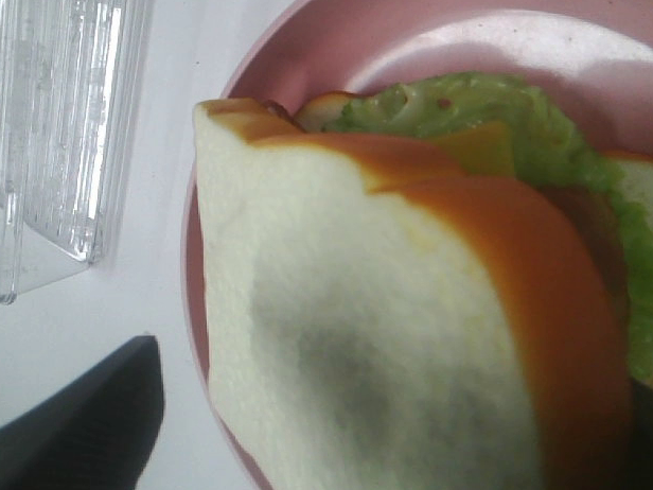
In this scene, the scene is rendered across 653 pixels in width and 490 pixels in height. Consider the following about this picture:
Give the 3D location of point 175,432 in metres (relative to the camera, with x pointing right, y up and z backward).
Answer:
(-0.074, -0.092, -0.266)

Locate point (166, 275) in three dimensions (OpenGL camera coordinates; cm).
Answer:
(-7.6, -1.4, -25.3)

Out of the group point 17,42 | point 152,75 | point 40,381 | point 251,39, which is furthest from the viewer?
point 40,381

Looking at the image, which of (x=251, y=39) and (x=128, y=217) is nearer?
(x=251, y=39)

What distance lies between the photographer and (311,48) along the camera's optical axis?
17.3cm

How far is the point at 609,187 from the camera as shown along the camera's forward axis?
5.03 inches

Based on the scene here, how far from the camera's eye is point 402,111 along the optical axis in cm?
15.0

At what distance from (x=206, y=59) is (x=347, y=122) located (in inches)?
3.61

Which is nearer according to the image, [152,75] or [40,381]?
[152,75]

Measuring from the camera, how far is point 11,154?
30.5 centimetres

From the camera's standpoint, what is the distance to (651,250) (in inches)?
4.88

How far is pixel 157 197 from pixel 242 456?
12.1cm

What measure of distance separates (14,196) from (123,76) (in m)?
0.116

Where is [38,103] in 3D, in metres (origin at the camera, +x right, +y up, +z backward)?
(-0.154, 0.076, -0.285)

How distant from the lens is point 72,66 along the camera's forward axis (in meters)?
0.264

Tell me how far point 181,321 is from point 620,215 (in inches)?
7.54

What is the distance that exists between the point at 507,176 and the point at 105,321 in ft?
0.749

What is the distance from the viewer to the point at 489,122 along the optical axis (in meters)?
0.137

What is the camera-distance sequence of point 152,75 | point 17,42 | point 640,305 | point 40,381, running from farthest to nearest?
point 40,381 → point 17,42 → point 152,75 → point 640,305

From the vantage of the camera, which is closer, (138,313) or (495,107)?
(495,107)

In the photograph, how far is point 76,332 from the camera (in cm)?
29.9

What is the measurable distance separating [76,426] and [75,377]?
0.010 meters

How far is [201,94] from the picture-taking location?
224 millimetres
